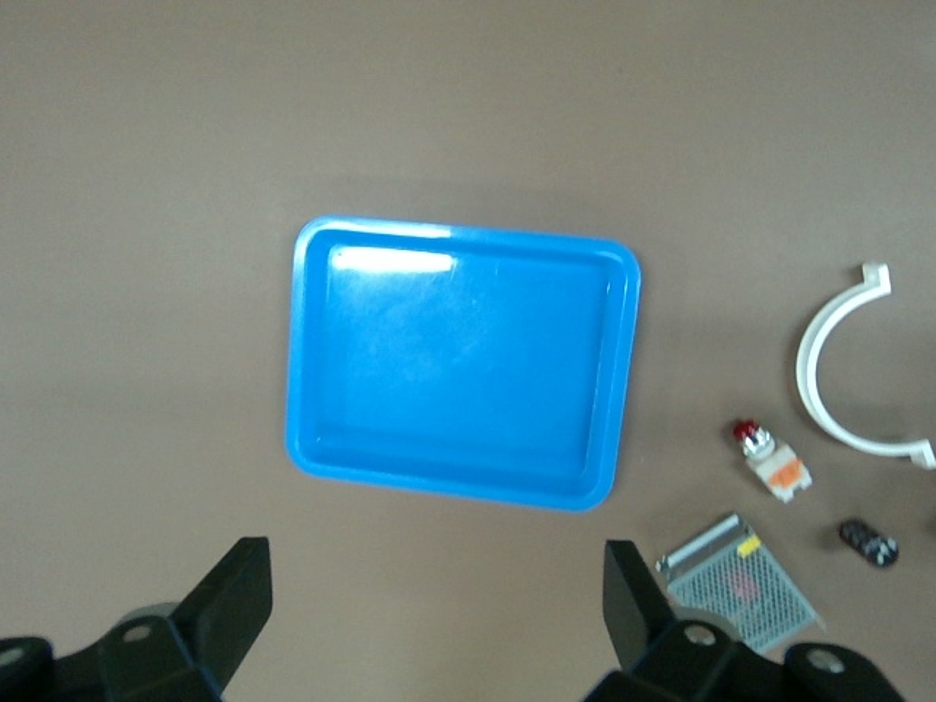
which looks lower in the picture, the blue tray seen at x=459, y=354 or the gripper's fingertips the gripper's fingertips
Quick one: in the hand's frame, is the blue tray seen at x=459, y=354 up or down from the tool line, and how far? 1.1 inches up
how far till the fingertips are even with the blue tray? 16.3 inches
